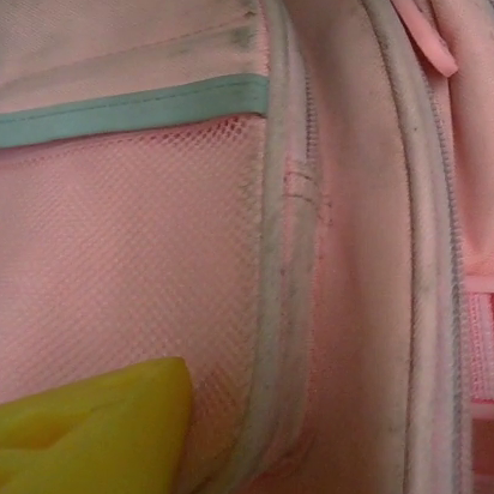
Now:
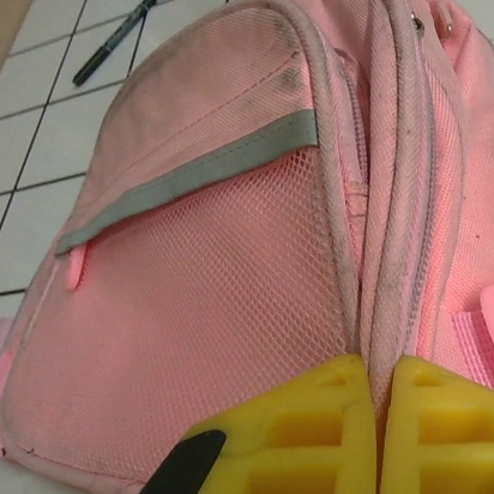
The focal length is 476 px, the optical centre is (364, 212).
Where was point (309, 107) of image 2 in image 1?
moved
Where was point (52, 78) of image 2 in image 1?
out of view
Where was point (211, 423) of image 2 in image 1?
on the gripper
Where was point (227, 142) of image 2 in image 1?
moved
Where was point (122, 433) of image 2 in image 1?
out of view
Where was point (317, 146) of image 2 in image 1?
moved
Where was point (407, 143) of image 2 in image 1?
moved
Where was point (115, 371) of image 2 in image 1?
out of view
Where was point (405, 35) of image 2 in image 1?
moved
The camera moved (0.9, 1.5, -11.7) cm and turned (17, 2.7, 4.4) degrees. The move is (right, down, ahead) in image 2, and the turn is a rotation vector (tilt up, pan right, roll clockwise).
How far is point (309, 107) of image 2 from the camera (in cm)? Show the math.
Same point in image 1: it moved, so can't triangulate
Estimated depth ≈ 12.1 cm
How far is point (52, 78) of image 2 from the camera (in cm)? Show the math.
Same point in image 1: out of view, so can't triangulate
Estimated depth ≈ 49.0 cm
